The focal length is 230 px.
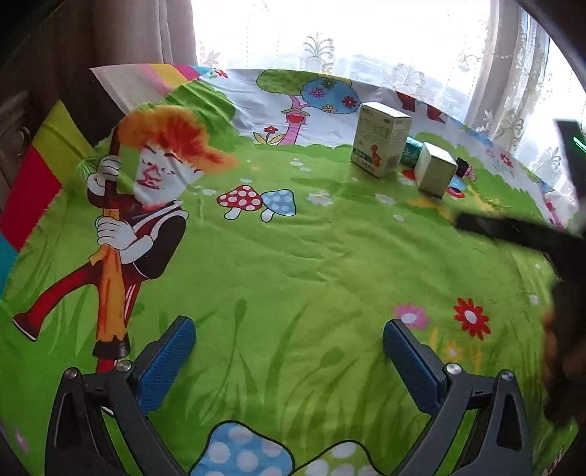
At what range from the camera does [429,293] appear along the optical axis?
0.431ft

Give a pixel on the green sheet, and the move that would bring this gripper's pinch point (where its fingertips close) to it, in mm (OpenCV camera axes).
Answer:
(293, 256), offset (3, -32, 15)

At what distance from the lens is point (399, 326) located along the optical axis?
0.099 meters

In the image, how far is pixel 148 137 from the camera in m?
0.160

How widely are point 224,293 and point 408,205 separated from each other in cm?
17.7

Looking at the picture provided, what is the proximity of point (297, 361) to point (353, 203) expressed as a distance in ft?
0.433

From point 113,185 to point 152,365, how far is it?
157 millimetres

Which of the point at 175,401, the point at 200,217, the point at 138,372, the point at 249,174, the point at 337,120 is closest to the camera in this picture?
the point at 138,372

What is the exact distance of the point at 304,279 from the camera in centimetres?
13.5

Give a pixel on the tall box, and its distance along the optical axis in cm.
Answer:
[379, 145], 18.6 cm

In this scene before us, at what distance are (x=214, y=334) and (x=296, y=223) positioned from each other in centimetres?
9.6

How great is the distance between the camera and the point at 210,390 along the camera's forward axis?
3.62 inches

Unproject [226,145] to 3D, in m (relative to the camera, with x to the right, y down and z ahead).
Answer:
(-0.072, -0.122, 0.231)

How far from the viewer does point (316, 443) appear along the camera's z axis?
7.8 centimetres

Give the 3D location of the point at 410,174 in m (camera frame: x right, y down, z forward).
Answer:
(0.143, -0.091, 0.227)

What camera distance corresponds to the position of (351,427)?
83 mm

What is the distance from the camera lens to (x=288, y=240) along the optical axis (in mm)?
153

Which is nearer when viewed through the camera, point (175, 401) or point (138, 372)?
point (138, 372)

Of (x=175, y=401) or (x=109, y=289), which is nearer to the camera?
(x=175, y=401)
